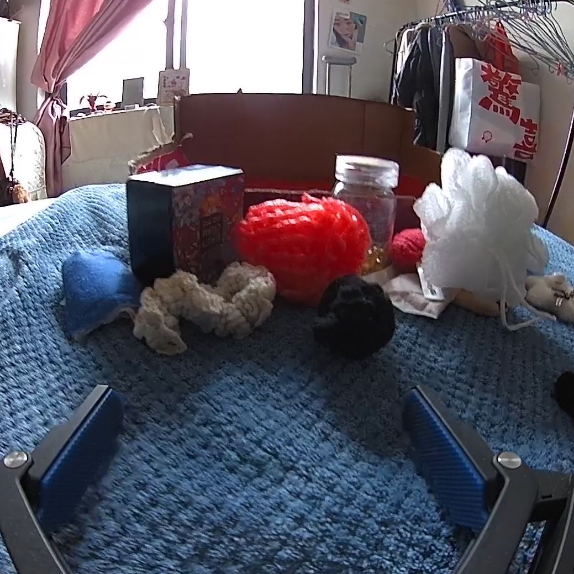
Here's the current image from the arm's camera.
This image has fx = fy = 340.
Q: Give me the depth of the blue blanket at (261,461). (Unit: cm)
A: It's roughly 9.8 cm from the lens.
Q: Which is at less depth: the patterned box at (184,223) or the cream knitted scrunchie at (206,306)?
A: The cream knitted scrunchie, it seems.
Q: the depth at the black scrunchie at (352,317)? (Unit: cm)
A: The depth is 12.9 cm.
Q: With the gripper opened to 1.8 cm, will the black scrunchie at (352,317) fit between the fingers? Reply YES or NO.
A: NO
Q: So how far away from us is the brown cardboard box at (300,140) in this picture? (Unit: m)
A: About 0.472 m from the camera.
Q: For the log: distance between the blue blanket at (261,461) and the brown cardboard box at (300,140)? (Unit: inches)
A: About 18.5 in, straight-line.
